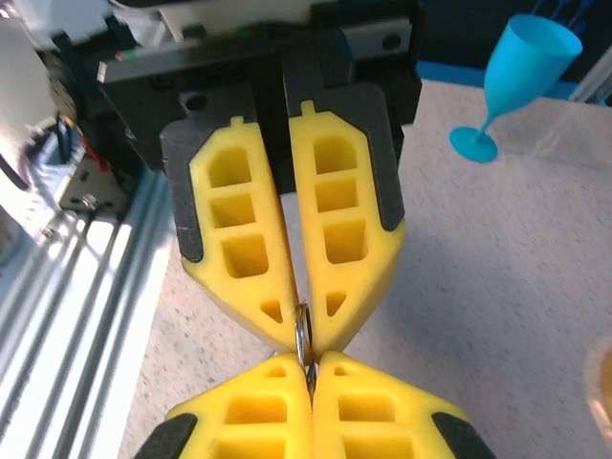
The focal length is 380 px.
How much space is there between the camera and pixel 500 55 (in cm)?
43.0

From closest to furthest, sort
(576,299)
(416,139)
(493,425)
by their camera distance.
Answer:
(493,425), (576,299), (416,139)

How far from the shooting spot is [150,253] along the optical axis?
39.0 centimetres

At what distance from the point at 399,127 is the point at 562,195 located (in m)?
0.503

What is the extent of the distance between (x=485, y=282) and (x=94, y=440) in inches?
16.00

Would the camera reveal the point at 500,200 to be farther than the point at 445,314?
Yes

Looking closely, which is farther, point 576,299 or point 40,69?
point 40,69

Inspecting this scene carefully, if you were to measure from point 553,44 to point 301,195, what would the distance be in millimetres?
494

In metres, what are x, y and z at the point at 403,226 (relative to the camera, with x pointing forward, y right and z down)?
(0.094, 0.024, -0.002)

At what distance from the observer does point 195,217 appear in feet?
0.310

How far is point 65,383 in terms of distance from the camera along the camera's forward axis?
30.9cm

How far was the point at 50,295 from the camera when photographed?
13.64 inches

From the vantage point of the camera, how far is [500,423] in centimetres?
34.0

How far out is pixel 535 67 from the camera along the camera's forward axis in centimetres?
40.9

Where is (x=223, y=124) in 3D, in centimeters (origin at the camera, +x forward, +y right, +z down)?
(10.2, -2.3, -3.0)

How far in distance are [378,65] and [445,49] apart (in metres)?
0.648

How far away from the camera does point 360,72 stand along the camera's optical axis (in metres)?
0.125

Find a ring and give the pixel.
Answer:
[303, 330]
